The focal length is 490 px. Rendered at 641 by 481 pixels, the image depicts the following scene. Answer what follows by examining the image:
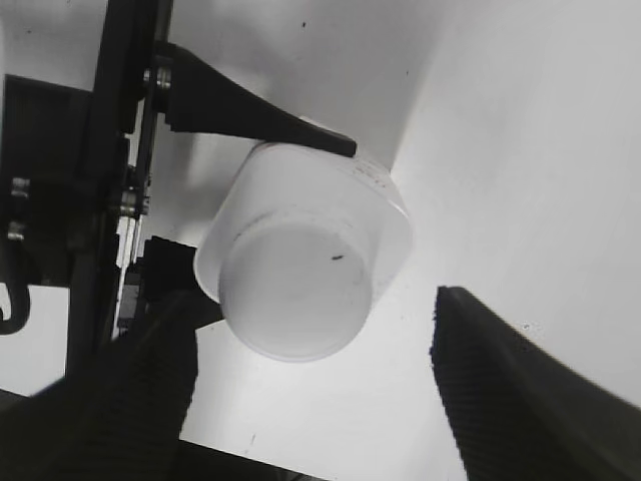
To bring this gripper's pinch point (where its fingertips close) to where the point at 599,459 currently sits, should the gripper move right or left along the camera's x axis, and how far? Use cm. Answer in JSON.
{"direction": "right", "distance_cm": 3.3}

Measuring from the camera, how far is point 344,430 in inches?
10.90

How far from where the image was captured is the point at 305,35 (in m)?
0.210

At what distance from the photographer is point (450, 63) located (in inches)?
8.49

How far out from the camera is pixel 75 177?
0.132m

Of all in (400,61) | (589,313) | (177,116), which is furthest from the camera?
(589,313)

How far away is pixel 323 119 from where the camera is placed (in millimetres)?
221

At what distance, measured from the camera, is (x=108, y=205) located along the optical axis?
141 mm

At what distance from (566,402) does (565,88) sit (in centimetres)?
18.7

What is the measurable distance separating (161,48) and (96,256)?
0.065 metres

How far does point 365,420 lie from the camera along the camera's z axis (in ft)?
0.902

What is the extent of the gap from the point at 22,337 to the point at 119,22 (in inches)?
8.02

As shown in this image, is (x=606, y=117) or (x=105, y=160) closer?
(x=105, y=160)

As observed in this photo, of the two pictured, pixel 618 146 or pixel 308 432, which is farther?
pixel 308 432

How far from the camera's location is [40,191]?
0.129m

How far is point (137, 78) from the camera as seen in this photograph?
150mm

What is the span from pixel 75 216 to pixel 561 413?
0.399ft

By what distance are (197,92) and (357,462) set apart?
0.230m

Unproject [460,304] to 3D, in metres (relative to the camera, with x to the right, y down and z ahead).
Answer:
(0.029, 0.018, 0.106)

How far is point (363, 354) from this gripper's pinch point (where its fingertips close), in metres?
0.149

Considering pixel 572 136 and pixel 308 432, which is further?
pixel 308 432

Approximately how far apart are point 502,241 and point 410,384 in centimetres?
9.2

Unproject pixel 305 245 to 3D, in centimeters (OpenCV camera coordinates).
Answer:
(-0.4, 0.5, 11.4)

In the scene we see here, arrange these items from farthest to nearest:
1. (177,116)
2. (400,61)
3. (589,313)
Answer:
(589,313)
(400,61)
(177,116)

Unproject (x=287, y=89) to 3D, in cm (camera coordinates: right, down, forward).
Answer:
(-1.5, -5.8, 21.6)

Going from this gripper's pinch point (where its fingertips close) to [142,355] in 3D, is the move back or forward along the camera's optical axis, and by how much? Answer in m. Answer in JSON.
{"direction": "back", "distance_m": 0.033}

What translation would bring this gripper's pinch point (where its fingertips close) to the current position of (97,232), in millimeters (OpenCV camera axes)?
(-62, -22, 17)
